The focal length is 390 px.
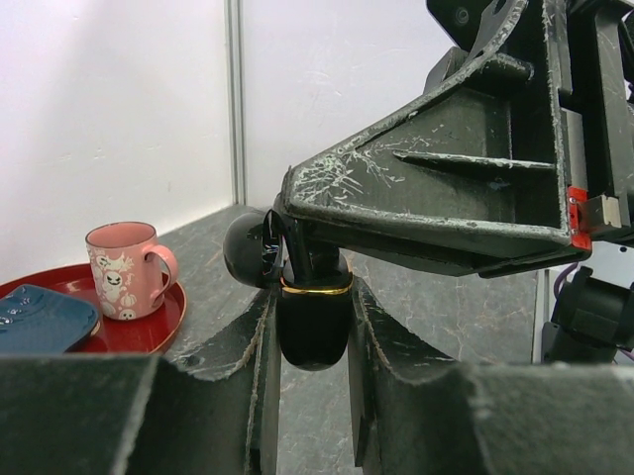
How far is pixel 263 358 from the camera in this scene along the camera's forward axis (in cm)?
8.1

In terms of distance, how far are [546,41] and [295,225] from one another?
10.3 cm

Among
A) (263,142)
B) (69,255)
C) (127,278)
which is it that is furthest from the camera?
(263,142)

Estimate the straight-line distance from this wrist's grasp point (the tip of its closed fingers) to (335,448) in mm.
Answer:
301

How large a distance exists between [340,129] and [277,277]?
0.763 m

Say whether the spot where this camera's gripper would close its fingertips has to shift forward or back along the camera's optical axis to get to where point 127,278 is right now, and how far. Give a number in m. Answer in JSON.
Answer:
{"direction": "forward", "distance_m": 0.357}

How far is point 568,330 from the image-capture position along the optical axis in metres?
0.451

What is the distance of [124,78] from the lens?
0.693 meters

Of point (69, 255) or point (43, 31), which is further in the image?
point (69, 255)

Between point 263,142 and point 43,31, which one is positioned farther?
point 263,142

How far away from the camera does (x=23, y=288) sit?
0.542m

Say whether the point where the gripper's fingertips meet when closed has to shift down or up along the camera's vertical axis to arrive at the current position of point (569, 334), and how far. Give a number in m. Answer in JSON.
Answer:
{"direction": "down", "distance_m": 0.096}

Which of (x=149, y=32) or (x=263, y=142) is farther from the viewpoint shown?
(x=263, y=142)

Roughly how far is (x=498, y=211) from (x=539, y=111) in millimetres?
35

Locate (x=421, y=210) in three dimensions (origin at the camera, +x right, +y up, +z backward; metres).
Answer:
(0.029, 0.008, -0.114)

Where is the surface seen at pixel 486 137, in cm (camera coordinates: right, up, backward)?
(5.5, 3.4, -12.9)

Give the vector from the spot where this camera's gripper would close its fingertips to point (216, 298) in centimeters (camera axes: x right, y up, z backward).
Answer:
(-16.5, -7.5, -46.0)

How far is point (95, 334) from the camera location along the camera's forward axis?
505 millimetres

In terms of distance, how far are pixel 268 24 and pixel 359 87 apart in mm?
254

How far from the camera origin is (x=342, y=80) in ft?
2.660

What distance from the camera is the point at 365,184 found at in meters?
0.111

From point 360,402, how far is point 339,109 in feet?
2.638

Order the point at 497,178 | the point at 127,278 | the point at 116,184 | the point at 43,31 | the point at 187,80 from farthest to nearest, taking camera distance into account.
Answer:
the point at 187,80
the point at 116,184
the point at 43,31
the point at 127,278
the point at 497,178

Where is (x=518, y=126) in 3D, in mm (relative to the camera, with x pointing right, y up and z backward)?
(66, 38, -130)

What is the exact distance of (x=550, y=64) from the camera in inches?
4.86

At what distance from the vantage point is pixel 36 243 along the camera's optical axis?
2.053 feet
